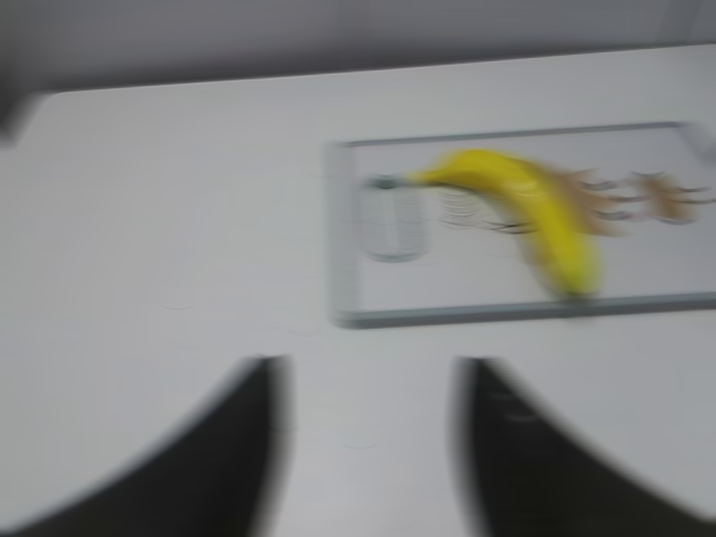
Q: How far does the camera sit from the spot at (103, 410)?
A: Depth: 37.0 centimetres.
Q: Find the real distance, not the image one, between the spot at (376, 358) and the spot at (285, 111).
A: Close to 32.4 centimetres.
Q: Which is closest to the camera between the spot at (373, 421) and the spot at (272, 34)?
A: It's the spot at (373, 421).
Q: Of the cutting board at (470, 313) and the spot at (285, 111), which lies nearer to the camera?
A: The cutting board at (470, 313) is nearer.
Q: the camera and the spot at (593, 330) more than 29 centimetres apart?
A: Yes.
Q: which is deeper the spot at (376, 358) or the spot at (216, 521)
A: the spot at (376, 358)
